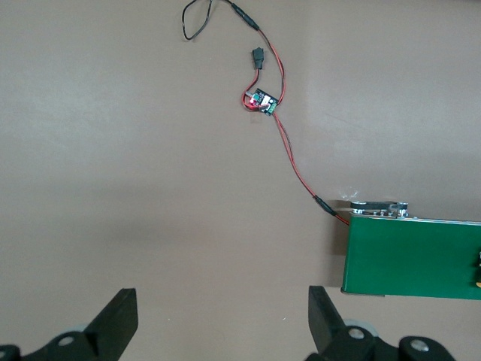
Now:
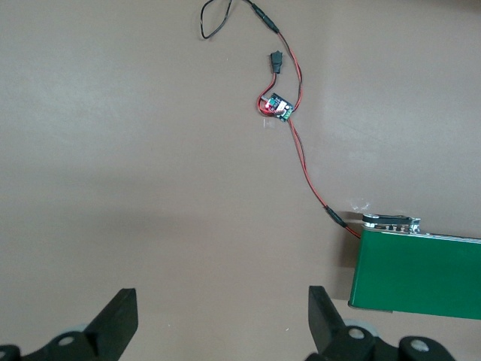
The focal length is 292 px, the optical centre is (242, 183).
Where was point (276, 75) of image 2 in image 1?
[259, 71]
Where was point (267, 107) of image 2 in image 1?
[251, 103]
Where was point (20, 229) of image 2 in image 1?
[22, 232]
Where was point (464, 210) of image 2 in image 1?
[452, 193]
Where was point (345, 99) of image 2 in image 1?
[328, 90]
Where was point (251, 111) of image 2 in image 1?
[236, 107]
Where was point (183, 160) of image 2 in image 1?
[174, 158]
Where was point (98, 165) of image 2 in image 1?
[93, 167]
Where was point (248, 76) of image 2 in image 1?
[232, 73]
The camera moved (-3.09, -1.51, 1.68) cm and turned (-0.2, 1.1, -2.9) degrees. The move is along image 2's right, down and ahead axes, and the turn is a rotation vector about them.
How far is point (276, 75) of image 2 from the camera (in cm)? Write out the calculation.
Match in image 1: (259, 71)
Lens distortion: small
Corrected for the turn = (259, 71) rotated by (0.2, -1.1, 2.9) degrees = (259, 71)
Shift in x = 259 - 276 = -17 px
Pixels from centre = 259 - 242 = 17 px
Depth = (focal length * move right - pixels from centre * move ahead) / shift = (292 * (-3.09) - 17 * 1.68) / (-17) = (-902.28 - 28.56) / (-17) = -930.84 / (-17) = 54.8 cm
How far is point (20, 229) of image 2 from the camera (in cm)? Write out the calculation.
Match in image 1: (22, 232)
Lens distortion: small
Corrected for the turn = (22, 232) rotated by (0.2, -1.1, 2.9) degrees = (11, 220)
Shift in x = 11 - 20 = -9 px, too small to triangulate
Estimated depth ~ 58.0 cm
